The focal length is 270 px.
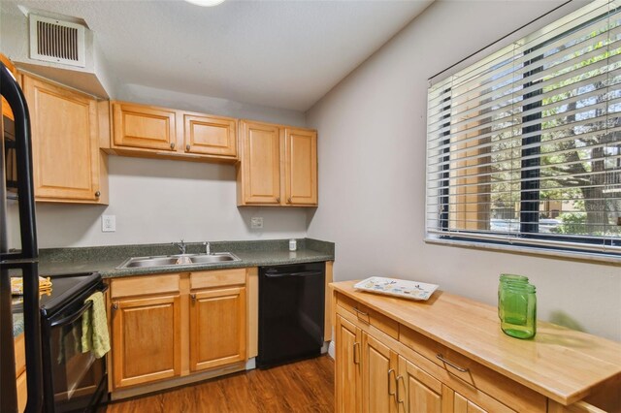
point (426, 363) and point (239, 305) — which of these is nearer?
point (426, 363)

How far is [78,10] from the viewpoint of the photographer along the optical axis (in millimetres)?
1556

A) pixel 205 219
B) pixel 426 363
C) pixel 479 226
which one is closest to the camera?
pixel 426 363

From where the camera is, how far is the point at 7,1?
1.47 metres

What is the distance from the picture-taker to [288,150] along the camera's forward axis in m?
2.71

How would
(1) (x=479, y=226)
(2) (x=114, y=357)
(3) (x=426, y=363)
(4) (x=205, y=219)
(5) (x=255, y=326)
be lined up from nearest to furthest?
(3) (x=426, y=363), (1) (x=479, y=226), (2) (x=114, y=357), (5) (x=255, y=326), (4) (x=205, y=219)

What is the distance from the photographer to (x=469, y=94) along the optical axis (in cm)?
140

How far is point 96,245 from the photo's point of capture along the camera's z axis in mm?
2295

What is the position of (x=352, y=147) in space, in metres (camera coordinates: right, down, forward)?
(0.35, -0.48, 2.26)

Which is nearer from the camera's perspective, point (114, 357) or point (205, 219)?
point (114, 357)

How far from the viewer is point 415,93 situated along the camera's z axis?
1657 millimetres

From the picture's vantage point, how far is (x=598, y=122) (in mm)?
940

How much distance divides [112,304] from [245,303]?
2.94 feet

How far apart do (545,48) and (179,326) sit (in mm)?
2569

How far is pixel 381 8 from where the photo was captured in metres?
1.54

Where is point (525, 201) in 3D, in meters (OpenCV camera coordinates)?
(0.87, -0.02, 1.12)

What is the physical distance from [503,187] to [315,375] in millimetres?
1915

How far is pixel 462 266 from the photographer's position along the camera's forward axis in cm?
136

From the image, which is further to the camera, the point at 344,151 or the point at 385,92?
the point at 344,151

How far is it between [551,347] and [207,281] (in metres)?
1.97

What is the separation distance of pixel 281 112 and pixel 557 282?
2713mm

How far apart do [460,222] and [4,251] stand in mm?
1660

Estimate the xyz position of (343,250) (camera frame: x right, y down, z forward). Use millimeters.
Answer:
(282, 383, 2385)
